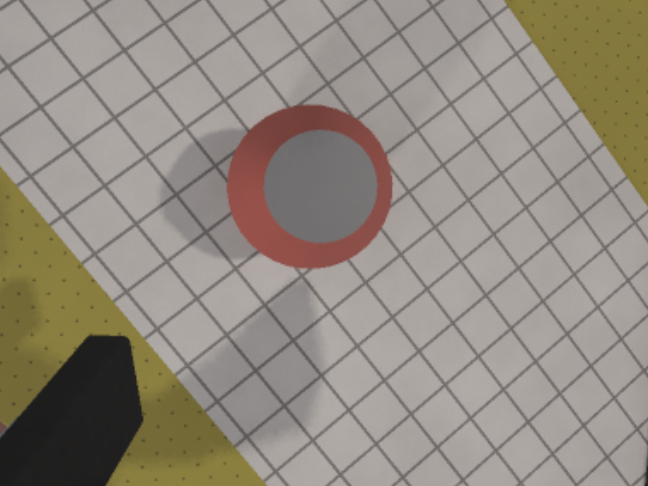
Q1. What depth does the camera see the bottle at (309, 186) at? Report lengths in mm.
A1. 166

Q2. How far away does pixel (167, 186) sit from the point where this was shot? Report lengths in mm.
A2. 300

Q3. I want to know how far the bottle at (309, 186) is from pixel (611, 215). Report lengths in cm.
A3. 21.8

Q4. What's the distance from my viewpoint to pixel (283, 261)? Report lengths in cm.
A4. 20.8

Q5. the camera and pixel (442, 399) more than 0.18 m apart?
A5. Yep

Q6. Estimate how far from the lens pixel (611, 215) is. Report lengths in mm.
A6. 318

